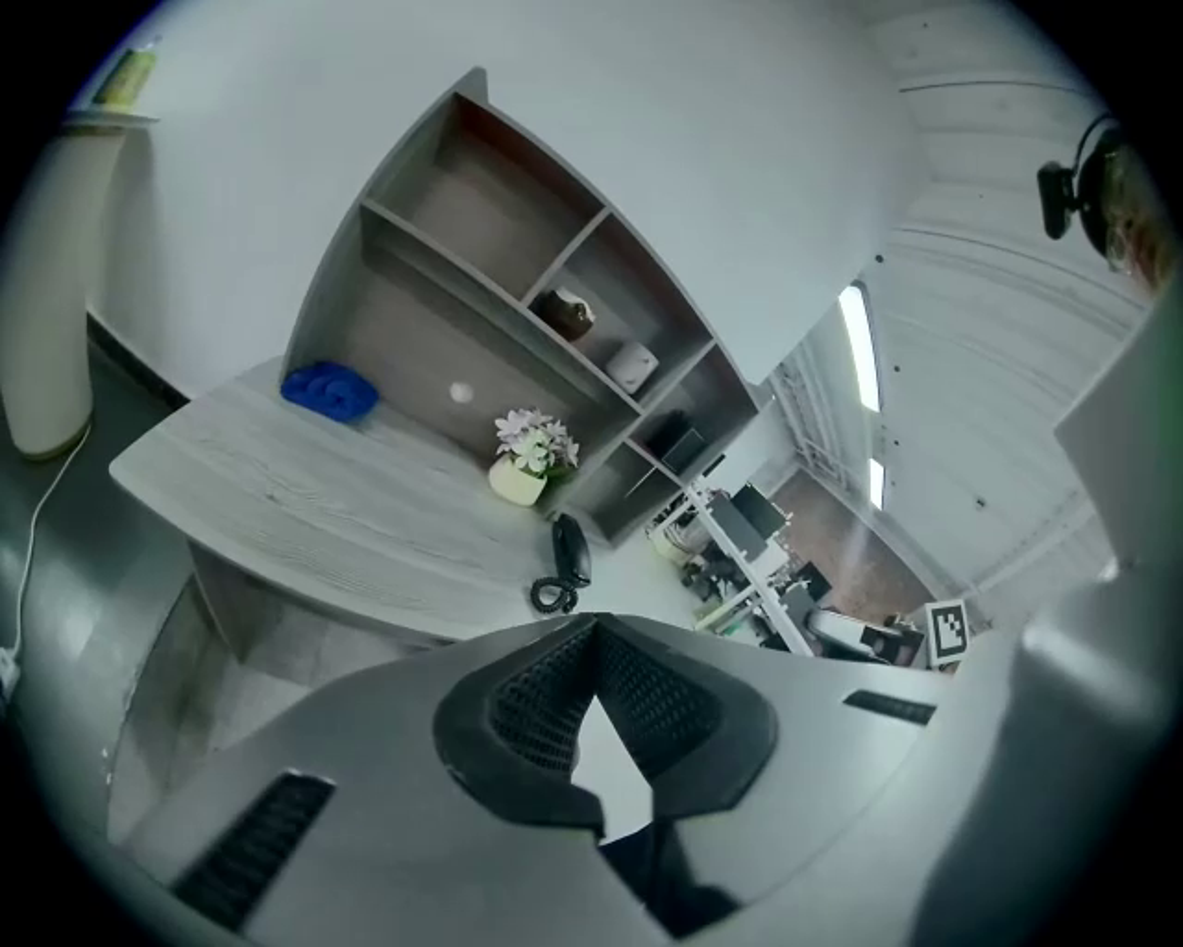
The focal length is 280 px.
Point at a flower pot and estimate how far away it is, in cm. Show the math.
Location: (514, 485)
Edges: (492, 468), (538, 497)
Apparent size = sqrt((538 - 492)**2 + (497 - 468)**2) = 54 px
Physical size ~ 12.1 cm
Depth = focal length * physical size / apparent size = 280 * 12.1 / 54 = 62.7 cm
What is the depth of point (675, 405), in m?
0.73
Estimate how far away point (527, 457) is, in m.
0.54
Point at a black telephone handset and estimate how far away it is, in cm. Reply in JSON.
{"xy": [573, 561], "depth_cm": 53.1}
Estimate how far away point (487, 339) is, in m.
0.52
